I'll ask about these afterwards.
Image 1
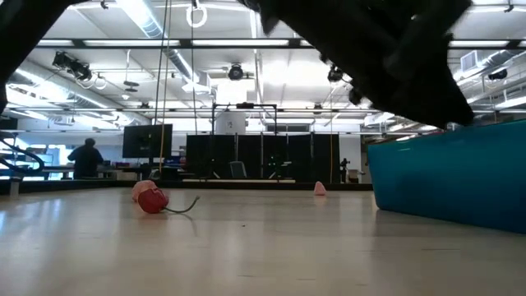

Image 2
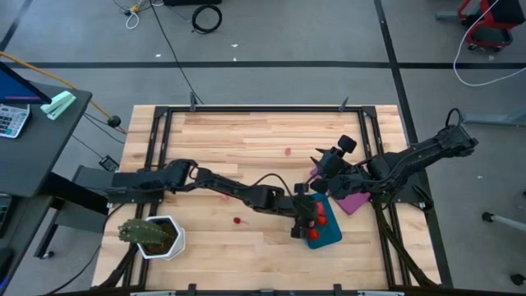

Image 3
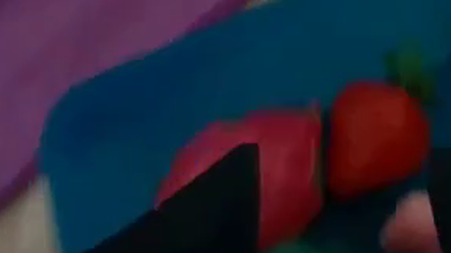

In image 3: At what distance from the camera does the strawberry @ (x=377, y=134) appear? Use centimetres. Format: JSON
{"estimate_cm": 15.9}
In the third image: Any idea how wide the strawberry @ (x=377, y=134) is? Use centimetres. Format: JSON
{"estimate_cm": 3.2}
